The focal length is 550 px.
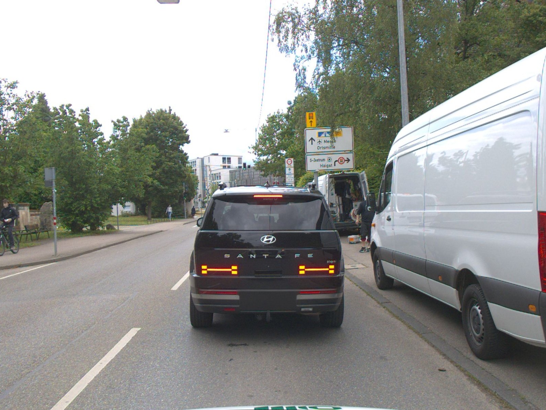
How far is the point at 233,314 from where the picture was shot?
7.25m

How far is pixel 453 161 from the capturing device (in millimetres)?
5990

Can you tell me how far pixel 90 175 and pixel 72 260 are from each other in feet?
46.5

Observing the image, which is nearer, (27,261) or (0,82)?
(27,261)

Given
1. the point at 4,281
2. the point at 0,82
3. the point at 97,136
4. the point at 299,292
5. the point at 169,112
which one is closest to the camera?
the point at 299,292

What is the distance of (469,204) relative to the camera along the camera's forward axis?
18.0 feet

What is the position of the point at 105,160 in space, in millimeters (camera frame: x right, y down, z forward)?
(-11079, -2819, 36338)

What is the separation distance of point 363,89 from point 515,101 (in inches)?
634

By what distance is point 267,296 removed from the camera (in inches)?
241

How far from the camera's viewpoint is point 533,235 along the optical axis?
426cm

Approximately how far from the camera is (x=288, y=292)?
236 inches

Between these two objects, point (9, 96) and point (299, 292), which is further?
point (9, 96)

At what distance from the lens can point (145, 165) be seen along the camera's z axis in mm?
35125

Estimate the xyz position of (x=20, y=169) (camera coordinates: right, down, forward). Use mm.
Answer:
(-9784, -1294, 21256)

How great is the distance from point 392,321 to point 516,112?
3.54 meters

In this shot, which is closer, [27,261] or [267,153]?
[27,261]

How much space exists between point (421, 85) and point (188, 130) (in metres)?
44.4

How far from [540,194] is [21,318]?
6.92m

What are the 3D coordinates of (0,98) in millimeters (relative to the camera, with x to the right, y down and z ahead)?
(-10596, -3949, 21349)

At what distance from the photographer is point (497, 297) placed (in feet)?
16.0

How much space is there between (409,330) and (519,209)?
2.70 meters

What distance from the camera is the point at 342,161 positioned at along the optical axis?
22.9 meters

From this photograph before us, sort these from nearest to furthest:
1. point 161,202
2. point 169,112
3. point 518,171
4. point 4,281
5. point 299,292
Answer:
point 518,171 < point 299,292 < point 4,281 < point 169,112 < point 161,202
